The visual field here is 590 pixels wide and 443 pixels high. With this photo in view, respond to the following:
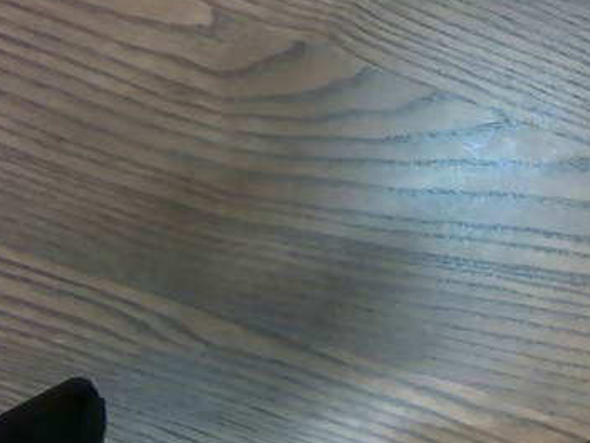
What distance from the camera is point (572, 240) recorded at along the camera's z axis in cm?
23.2

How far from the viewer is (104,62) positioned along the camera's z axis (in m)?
0.244

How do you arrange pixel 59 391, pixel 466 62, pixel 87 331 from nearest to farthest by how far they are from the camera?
pixel 59 391
pixel 466 62
pixel 87 331

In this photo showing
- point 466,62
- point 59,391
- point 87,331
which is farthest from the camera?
point 87,331

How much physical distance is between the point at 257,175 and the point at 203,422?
112mm

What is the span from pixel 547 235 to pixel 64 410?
0.207m

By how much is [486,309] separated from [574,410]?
6.5 centimetres

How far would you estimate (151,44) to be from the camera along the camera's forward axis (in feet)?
0.793

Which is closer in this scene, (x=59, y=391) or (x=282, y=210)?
(x=59, y=391)

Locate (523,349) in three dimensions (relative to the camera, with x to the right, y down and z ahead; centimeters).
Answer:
(10.5, 5.9, 23.7)

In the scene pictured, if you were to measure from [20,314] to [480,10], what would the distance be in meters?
0.238

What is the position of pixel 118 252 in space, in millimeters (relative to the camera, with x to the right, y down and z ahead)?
(-74, 13, 248)

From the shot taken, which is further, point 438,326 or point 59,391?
point 438,326

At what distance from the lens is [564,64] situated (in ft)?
0.743

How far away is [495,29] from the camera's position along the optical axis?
0.228 meters

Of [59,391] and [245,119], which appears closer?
[59,391]

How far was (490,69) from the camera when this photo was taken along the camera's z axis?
23.0cm

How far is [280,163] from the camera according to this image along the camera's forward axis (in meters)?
0.240

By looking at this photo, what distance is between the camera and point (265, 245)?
9.58 inches

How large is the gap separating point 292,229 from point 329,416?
0.284ft

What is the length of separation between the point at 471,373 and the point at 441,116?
11.7 cm

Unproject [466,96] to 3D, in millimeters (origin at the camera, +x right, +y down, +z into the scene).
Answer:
(76, -55, 231)

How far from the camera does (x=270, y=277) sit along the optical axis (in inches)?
9.61
